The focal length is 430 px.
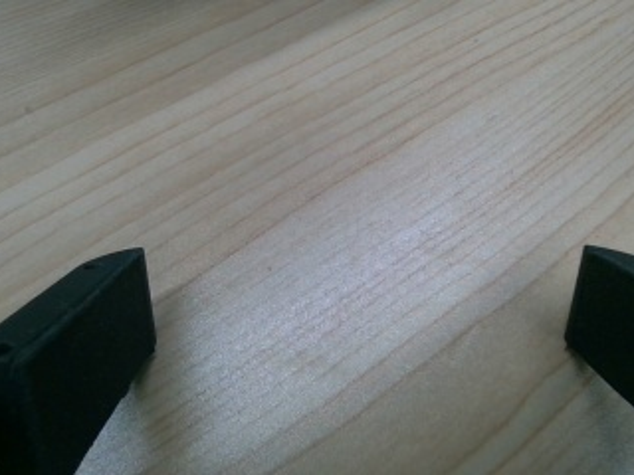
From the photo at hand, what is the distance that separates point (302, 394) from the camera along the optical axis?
3.30 inches

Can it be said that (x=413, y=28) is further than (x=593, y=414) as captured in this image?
Yes

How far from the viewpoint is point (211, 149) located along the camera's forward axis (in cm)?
11.1

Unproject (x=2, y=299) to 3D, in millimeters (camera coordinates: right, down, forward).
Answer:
(-69, 14, 93)

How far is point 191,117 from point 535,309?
0.097 meters

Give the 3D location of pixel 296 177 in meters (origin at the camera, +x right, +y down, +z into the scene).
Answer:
(-0.005, -0.015, 0.107)

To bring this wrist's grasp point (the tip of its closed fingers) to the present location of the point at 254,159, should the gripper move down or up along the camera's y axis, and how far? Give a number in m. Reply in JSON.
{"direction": "up", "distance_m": 0.028}

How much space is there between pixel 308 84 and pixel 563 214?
0.244 ft

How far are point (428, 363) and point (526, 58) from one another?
0.316ft

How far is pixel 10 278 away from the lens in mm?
95

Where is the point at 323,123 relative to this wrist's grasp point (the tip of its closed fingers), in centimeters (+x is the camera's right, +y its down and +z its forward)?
(-0.7, -3.8, 0.1)

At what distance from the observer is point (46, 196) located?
0.105 m

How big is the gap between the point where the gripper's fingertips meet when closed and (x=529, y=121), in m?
0.062

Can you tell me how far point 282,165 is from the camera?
10.9 centimetres

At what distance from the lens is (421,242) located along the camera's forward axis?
0.099 meters

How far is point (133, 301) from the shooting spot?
0.074 m

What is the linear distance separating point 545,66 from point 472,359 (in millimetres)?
91

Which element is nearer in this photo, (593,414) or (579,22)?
(593,414)

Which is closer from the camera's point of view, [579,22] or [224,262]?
[224,262]

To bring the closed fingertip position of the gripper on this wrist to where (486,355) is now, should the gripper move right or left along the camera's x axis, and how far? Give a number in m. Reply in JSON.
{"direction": "right", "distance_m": 0.026}

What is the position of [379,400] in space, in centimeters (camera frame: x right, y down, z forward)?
(1.2, 3.2, 8.3)

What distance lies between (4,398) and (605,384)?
0.310 feet

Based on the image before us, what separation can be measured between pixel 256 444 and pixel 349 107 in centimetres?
8.5

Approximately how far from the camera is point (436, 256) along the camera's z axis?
97 millimetres

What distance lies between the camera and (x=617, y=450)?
0.073 metres
